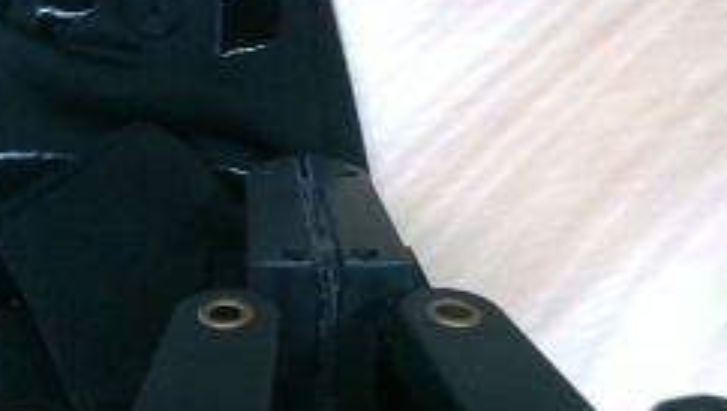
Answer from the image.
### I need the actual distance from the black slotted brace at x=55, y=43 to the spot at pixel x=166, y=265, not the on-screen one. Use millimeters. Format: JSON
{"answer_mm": 46}

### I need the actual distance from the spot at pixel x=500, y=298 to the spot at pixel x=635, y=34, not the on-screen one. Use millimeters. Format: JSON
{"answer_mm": 62}

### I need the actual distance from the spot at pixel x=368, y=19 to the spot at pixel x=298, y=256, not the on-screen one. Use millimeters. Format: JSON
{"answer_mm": 66}

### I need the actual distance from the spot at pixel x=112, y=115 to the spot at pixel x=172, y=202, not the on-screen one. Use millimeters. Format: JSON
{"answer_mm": 20}

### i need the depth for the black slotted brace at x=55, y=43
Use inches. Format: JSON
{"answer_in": 4.3}

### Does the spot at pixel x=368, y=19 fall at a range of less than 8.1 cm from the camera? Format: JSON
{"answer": false}

